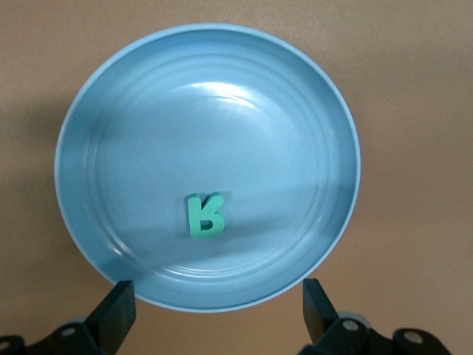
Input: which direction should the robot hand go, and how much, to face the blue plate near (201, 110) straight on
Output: left 1.3 cm; up 10.1 cm
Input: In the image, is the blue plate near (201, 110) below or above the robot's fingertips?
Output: above
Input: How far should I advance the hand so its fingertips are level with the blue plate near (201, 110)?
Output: 3.7 cm
